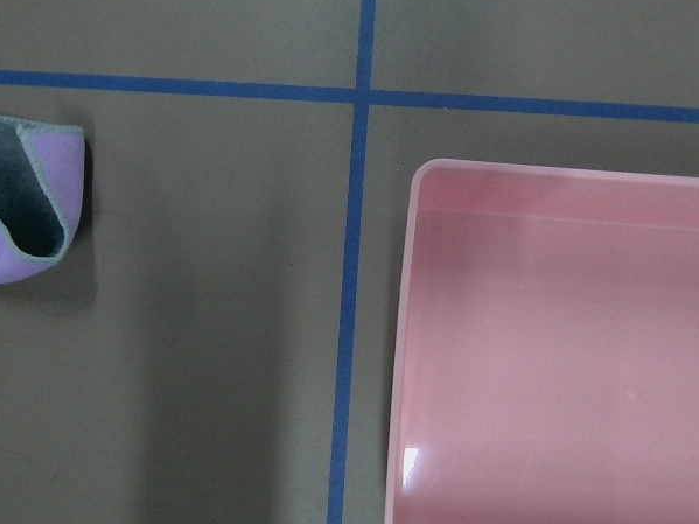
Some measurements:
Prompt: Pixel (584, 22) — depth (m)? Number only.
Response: 0.371

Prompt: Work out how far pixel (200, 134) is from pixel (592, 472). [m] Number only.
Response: 0.349

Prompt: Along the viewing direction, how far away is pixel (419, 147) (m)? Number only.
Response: 0.370

